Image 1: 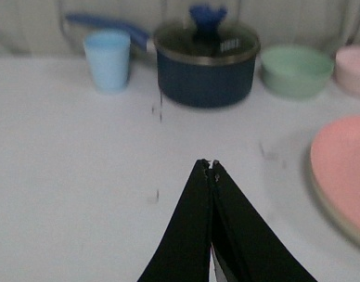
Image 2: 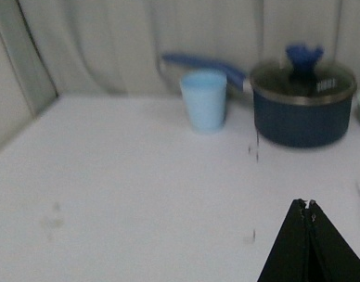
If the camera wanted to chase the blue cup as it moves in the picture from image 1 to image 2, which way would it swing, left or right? Right.
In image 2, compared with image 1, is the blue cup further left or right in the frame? Right.
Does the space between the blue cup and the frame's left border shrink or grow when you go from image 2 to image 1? Shrink.
